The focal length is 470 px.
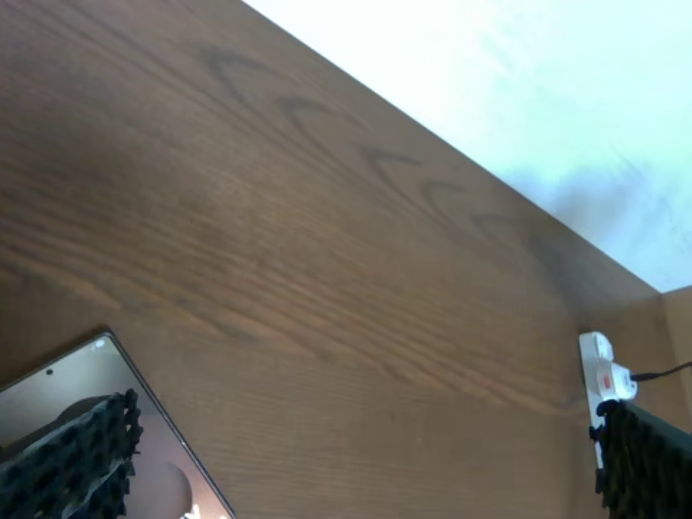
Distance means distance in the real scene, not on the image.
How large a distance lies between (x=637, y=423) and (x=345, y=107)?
1.693ft

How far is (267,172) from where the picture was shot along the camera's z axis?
44.7 centimetres

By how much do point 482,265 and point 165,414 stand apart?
17.35 inches

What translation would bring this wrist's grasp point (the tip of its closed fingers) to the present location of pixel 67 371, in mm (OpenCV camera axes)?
(-172, 33, 195)

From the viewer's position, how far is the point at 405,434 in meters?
0.449

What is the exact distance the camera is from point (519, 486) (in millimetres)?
528

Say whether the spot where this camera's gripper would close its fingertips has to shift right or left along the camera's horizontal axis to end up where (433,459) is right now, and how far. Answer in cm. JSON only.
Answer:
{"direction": "right", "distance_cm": 8.1}

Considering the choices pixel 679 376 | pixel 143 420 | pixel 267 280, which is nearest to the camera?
pixel 143 420

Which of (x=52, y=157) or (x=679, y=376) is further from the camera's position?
(x=679, y=376)

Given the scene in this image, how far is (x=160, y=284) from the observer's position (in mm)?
352

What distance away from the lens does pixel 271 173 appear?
45.0 centimetres

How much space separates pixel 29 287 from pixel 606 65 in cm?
61.3

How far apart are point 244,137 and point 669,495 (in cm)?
42.7

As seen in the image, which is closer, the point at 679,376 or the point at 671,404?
the point at 671,404

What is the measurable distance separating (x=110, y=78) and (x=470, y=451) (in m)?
0.489

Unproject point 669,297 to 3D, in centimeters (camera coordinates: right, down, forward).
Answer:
(76.6, 9.0, 105.1)

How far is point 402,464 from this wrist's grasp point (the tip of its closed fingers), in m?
0.379

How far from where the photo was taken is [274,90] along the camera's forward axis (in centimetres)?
48.8

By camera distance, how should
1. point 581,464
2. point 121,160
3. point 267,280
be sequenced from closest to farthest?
1. point 121,160
2. point 267,280
3. point 581,464

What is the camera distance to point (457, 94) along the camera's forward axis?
595mm

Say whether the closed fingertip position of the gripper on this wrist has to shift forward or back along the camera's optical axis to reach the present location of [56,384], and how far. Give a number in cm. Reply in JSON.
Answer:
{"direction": "forward", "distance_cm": 19.1}

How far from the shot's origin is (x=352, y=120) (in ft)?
1.807

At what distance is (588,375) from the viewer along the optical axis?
2.298 ft

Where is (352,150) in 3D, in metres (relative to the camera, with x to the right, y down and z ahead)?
(0.008, -0.124, 0.533)

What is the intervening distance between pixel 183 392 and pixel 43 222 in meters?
0.145

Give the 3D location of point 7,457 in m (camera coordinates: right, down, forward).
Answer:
(-0.050, 0.029, 0.072)
